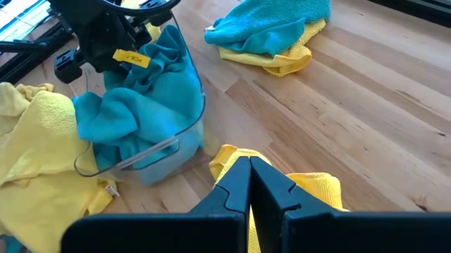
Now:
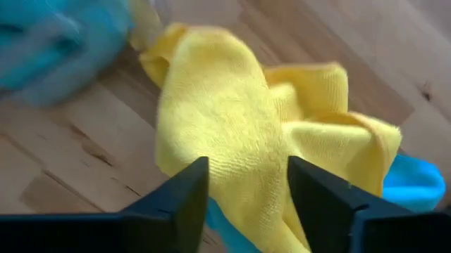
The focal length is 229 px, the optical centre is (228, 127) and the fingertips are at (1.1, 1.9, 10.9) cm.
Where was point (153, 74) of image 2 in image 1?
[212, 172]
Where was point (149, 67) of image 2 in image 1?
[211, 167]
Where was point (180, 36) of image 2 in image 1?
[229, 151]
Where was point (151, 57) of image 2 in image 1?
[214, 162]
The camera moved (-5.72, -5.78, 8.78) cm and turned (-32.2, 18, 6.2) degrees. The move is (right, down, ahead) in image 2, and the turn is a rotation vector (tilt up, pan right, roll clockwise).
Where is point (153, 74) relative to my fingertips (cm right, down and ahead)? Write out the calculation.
Match in image 1: (212, 172)
Lens distortion: small
With the camera's turn undone = (212, 172) rotated by (32.2, -18, -6.2) degrees = (129, 42)
Shift in y = 42 - 74 = -32 px
Pixels from centre = 42 - 127 = -85 px
Depth = (focal length × move down - pixels from centre × move ahead) / shift = (229 × (-5.78) - (-85) × 8.78) / (-32) = (-1323.62 - (-746.3)) / (-32) = -577.32 / (-32) = 18.0 cm
Right of the camera = (x - centre x) × depth / focal length = (153 - 228) × 18.0 / 229 = -5.9 cm
Down from the camera = (y - centre y) × depth / focal length = (74 - 127) × 18.0 / 229 = -4.2 cm
From the fingertips = (right, down, depth) - fingertips = (-5.9, -4.2, 18.0) - (1.1, 1.9, 10.9) = (-7.0, -6.1, 7.1) cm
Would closing now pinch that exact spot? no
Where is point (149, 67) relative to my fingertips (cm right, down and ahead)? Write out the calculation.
Match in image 1: (211, 167)
Lens distortion: small
With the camera's turn undone = (211, 167) rotated by (32.2, -18, -6.2) degrees = (126, 37)
Shift in y = 37 - 67 = -30 px
Pixels from centre = 37 - 127 = -90 px
Depth = (focal length × move down - pixels from centre × move ahead) / shift = (229 × (-5.78) - (-90) × 8.78) / (-30) = (-1323.62 - (-790.2)) / (-30) = -533.42 / (-30) = 17.8 cm
Right of the camera = (x - centre x) × depth / focal length = (149 - 228) × 17.8 / 229 = -6.1 cm
Down from the camera = (y - centre y) × depth / focal length = (67 - 127) × 17.8 / 229 = -4.7 cm
From the fingertips = (right, down, depth) - fingertips = (-6.1, -4.7, 17.8) - (1.1, 1.9, 10.9) = (-7.2, -6.6, 6.9) cm
Would closing now pinch that exact spot? no
